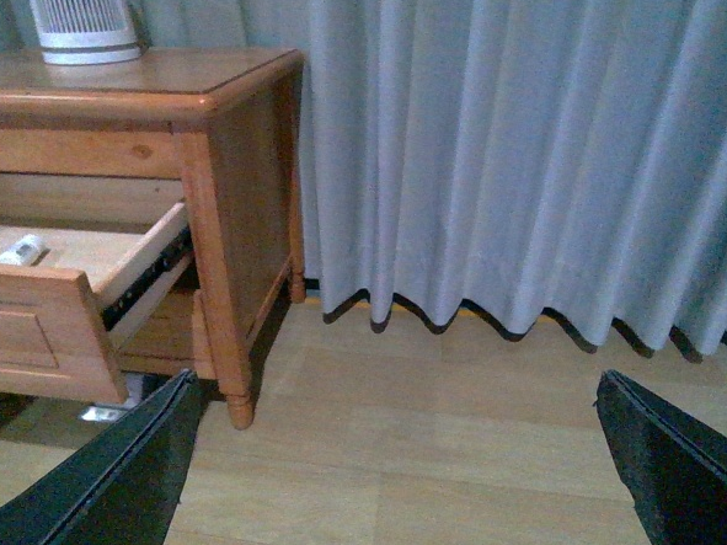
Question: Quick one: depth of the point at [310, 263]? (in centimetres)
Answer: 101.1 cm

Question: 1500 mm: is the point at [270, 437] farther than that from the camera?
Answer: nope

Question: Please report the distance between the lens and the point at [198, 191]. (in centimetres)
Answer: 52.9 cm

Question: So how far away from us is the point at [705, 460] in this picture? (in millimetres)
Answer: 74 mm

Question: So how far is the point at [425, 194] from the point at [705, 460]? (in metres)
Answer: 0.825 m

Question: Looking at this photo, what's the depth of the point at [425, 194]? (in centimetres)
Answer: 88.0 cm

